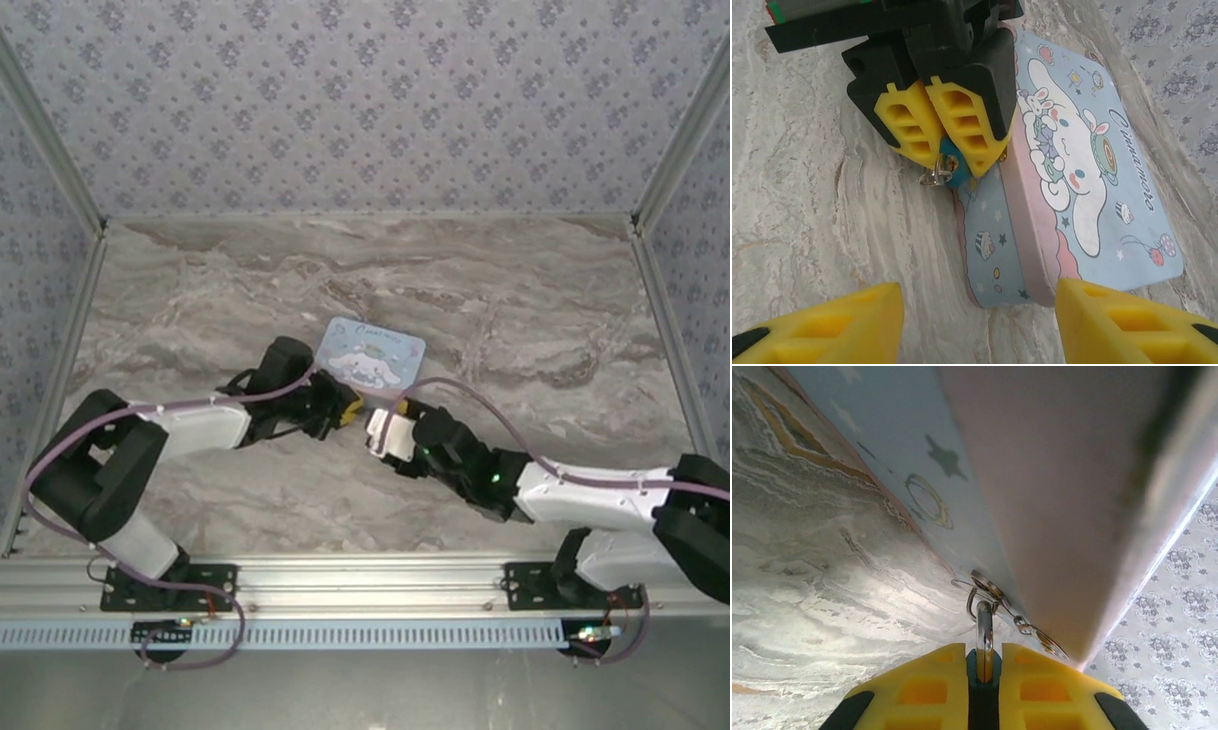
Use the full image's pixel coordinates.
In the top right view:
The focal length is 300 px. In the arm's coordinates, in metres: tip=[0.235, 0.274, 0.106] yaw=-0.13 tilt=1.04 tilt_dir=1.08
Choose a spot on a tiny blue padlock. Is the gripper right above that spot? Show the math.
Tiny blue padlock: at (948, 165)
Spot straight below the gripper: (892, 315)
Offset right in the image ≈ 0.001 m
Offset up in the image ≈ 0.064 m
Image right, in the arm's axes = (cos(yaw), sin(yaw)) = (cos(-0.13), sin(-0.13)) = (0.992, -0.130)
Image up, in the arm's axes = (-sin(yaw), cos(yaw)) = (0.130, 0.992)
Move = offset right * image right + offset up * image up = 0.001 * (0.992, -0.130) + 0.064 * (0.130, 0.992) = (0.009, 0.063) m
New position = tip + move = (0.235, 0.274) + (0.009, 0.063) = (0.244, 0.337) m
Length of the move = sqrt(0.009^2 + 0.063^2) = 0.064 m
Lined up (within 0.02 m)? 0.064 >= 0.02, so no
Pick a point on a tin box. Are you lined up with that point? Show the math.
Tin box: at (1089, 174)
Spot straight below the gripper: (892, 315)
Offset right in the image ≈ 0.085 m
Offset up in the image ≈ 0.075 m
Image right, in the arm's axes = (cos(yaw), sin(yaw)) = (cos(-0.13), sin(-0.13)) = (0.992, -0.130)
Image up, in the arm's axes = (-sin(yaw), cos(yaw)) = (0.130, 0.992)
Move = offset right * image right + offset up * image up = 0.085 * (0.992, -0.130) + 0.075 * (0.130, 0.992) = (0.094, 0.063) m
New position = tip + move = (0.235, 0.274) + (0.094, 0.063) = (0.329, 0.337) m
Length of the move = sqrt(0.094^2 + 0.063^2) = 0.113 m
Lined up (within 0.02 m)? 0.113 >= 0.02, so no
